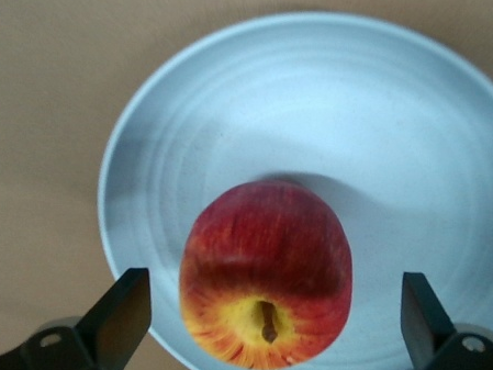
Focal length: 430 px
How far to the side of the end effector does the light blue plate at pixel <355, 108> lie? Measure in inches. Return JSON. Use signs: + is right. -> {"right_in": 1.3}
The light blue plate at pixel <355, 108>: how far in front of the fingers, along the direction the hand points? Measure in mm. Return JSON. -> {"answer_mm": 26}
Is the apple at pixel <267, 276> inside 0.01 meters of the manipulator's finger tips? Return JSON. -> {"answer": false}
